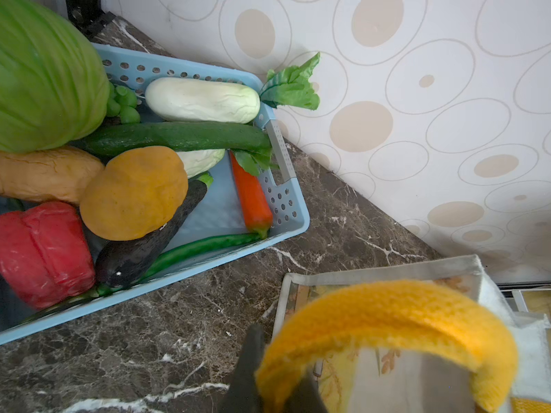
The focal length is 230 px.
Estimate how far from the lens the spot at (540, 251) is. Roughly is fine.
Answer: It's 59 centimetres away.
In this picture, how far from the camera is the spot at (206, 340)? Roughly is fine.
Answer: Looks like 26 centimetres.
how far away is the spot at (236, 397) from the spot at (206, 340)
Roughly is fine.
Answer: Looks like 23 centimetres.
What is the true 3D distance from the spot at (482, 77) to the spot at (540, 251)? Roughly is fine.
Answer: 54 centimetres or so.
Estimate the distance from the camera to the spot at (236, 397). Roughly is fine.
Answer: Estimated at 6 centimetres.
